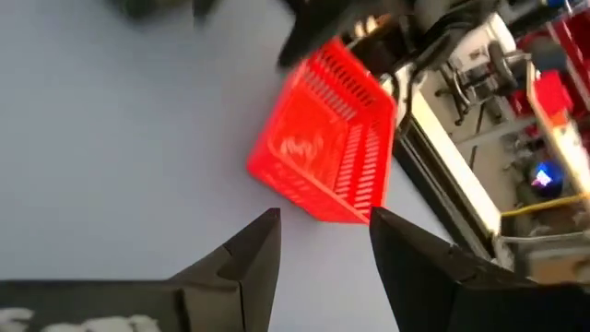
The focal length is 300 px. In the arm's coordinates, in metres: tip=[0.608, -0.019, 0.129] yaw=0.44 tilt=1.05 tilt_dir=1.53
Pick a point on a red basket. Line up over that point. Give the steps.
Red basket: pixel (320, 158)
Where the gripper would land: (196, 268)
Error right in the image ≈ 0.104 m
Error up in the image ≈ 0.117 m
Image right, in the arm's axes = (cos(yaw), sin(yaw)) = (cos(0.44), sin(0.44)) = (0.905, 0.426)
Image up, in the arm's axes = (-sin(yaw), cos(yaw)) = (-0.426, 0.905)
Move = error right × image right + error up × image up = 0.104 × (0.905, 0.426) + 0.117 × (-0.426, 0.905) = (0.044, 0.150) m
New position = tip + move = (0.608, -0.019) + (0.044, 0.150) = (0.652, 0.131) m
Length of the move = √(0.044² + 0.150²) = 0.156 m
Lined up before the move (within 0.02 m)? 0.156 ≥ 0.02, so no
